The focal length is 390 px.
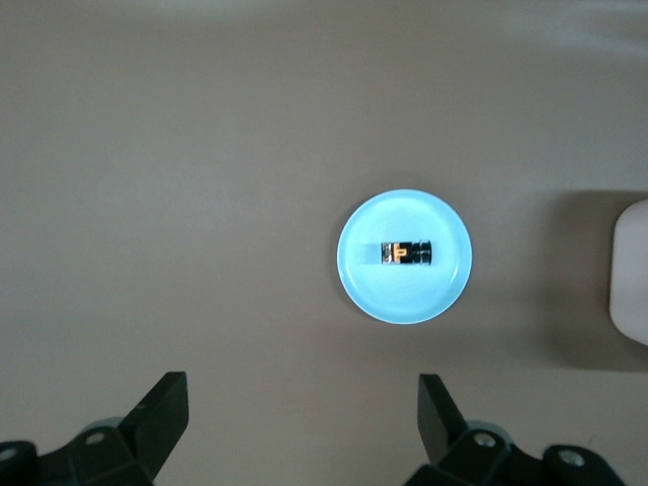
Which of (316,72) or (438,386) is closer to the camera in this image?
(438,386)

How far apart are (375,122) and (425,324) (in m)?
0.298

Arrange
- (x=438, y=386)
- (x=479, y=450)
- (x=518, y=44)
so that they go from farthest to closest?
(x=518, y=44)
(x=438, y=386)
(x=479, y=450)

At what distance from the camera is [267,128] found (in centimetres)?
55.7

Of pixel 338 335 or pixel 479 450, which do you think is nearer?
pixel 479 450

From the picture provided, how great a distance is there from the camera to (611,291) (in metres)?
0.551

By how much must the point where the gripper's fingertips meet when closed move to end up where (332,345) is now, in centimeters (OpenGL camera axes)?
(1.8, -8.0, -40.2)

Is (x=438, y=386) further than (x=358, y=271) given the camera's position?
No

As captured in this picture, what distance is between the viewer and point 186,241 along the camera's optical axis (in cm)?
56.2

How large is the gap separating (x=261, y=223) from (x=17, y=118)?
381mm

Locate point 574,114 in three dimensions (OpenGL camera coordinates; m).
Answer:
(0.353, 0.189, -0.555)

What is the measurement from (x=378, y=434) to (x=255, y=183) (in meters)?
0.405

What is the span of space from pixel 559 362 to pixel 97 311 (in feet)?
2.213

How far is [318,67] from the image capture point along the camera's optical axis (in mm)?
554

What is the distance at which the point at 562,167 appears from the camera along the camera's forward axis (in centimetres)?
55.7

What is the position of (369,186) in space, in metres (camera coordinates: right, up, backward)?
(0.059, 0.086, -0.559)

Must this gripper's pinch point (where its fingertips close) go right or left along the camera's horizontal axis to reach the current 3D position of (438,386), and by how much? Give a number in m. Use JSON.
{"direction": "right", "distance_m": 0.050}

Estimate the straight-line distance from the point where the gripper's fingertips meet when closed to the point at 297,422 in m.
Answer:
0.450

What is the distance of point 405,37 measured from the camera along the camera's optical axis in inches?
21.72

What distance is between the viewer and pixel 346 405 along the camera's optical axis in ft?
1.865

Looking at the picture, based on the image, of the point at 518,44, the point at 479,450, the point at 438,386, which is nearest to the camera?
the point at 479,450

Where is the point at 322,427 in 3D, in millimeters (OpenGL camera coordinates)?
(-7, -263, -569)

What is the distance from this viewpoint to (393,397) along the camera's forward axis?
568 millimetres

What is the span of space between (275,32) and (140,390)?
0.551m

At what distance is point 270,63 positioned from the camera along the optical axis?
1.817 feet

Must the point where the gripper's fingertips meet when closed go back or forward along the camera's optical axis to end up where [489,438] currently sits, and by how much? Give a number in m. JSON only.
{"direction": "back", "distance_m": 0.061}

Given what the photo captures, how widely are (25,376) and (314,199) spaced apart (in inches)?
19.44
